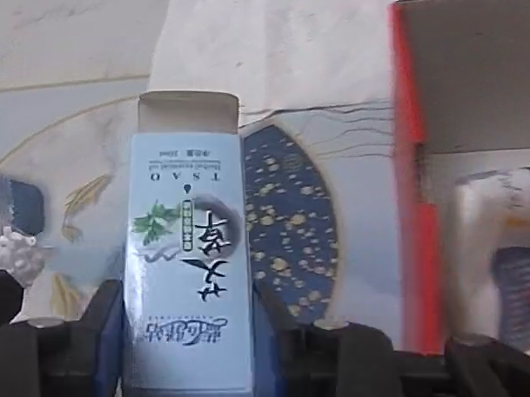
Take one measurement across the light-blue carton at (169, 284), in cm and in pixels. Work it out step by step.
Real size ≈ 2.7 cm
Edge pixels: (124, 284), (250, 284)
Size in pixels = 250 - 124 = 126 px
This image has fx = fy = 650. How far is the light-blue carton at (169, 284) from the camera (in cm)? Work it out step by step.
Distance = focal length · real size / size in pixels = 650 · 2.7 / 126 = 13.9 cm
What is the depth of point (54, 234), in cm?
38.2
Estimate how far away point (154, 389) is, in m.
0.125
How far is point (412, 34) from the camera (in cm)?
29.0
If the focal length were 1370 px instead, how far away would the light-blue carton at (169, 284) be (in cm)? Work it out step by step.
Distance = focal length · real size / size in pixels = 1370 · 2.7 / 126 = 29.4 cm
